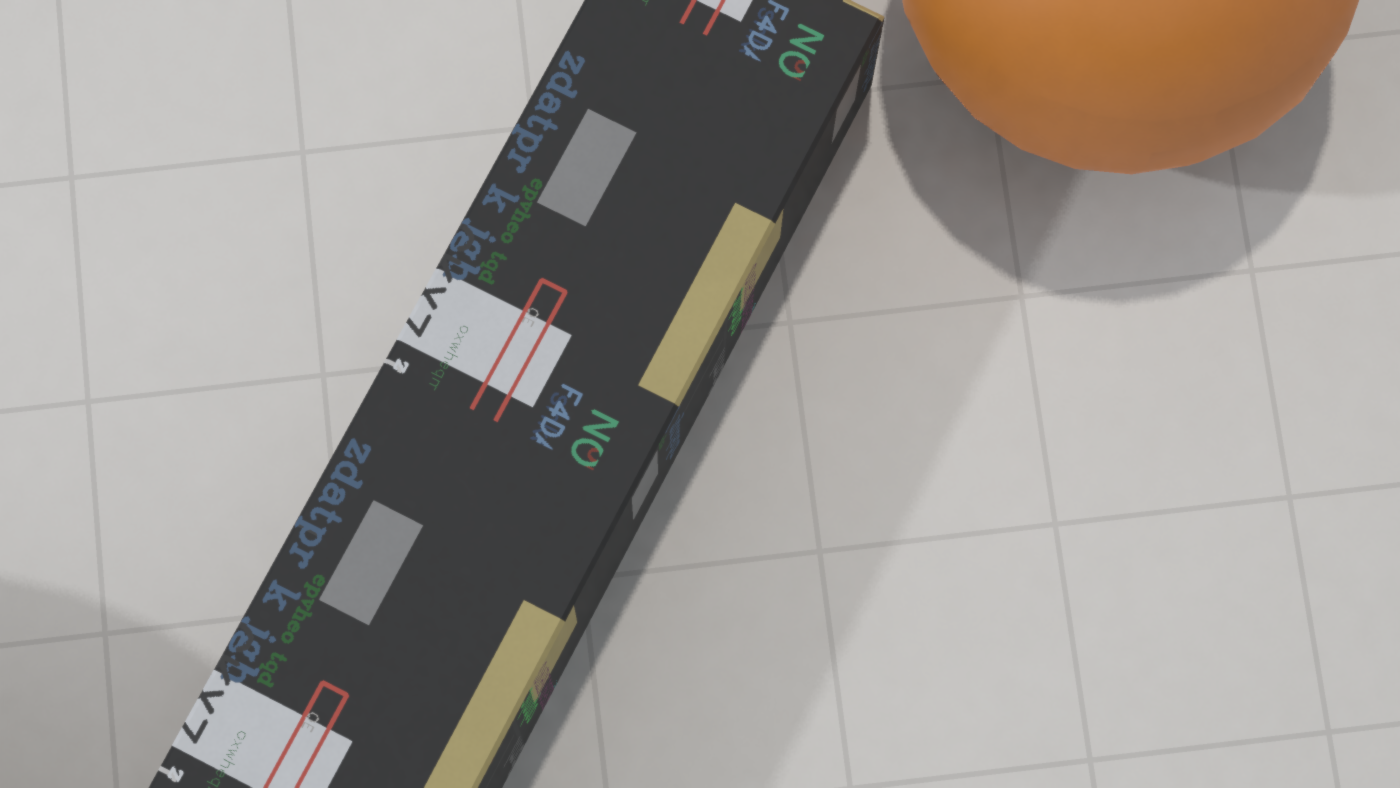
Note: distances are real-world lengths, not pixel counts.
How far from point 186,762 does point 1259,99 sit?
0.676 ft

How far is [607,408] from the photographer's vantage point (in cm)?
50.6

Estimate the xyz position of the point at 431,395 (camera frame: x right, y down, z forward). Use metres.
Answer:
(-0.044, 0.000, 0.506)

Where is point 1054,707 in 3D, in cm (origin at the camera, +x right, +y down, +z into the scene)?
(6.2, 5.5, 53.2)

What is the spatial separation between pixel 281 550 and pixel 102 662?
0.172 ft

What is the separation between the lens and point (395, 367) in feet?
1.66

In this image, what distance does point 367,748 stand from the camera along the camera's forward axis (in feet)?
1.61

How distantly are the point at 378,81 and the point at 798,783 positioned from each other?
0.15m

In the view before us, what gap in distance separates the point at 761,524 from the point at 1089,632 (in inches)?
2.38

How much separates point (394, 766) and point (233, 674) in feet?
0.10

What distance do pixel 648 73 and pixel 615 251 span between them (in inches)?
1.26

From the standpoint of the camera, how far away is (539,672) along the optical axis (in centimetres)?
49.7

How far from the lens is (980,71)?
50.9 cm

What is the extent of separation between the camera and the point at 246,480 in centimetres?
54.0

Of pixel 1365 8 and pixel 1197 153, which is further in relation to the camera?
pixel 1365 8

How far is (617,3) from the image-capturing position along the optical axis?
522mm

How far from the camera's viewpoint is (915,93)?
21.97 inches

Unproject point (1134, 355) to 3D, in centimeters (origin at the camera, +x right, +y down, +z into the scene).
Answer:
(7.8, -0.7, 54.7)

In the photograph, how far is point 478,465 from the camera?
1.651ft

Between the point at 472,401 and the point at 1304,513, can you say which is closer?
the point at 472,401
